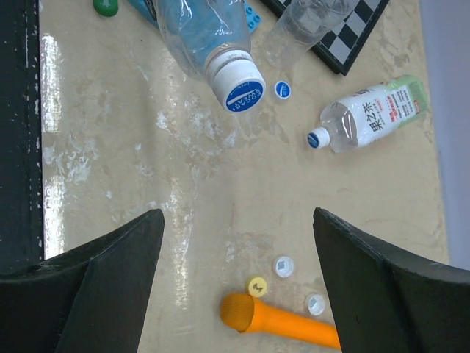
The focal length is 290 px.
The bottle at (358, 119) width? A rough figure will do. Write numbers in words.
Eight centimetres
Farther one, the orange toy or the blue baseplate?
The blue baseplate
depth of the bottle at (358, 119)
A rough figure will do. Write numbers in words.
Forty-three centimetres
